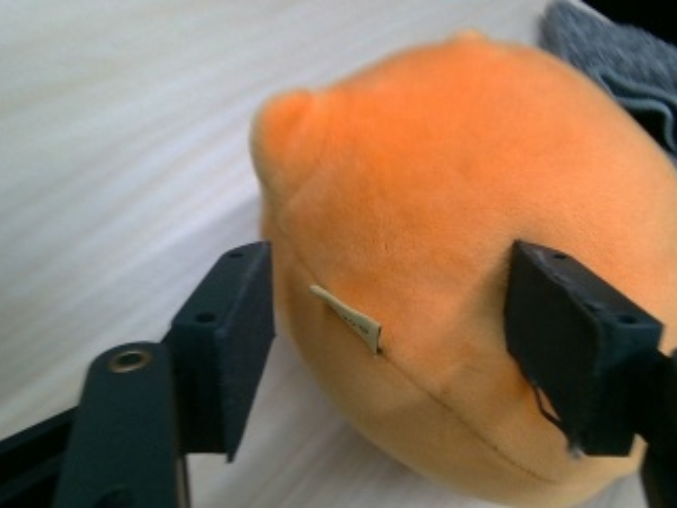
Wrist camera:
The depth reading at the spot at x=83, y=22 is 23.7 cm.
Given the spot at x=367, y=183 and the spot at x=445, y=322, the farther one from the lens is the spot at x=367, y=183.
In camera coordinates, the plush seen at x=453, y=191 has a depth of 11.0 cm.
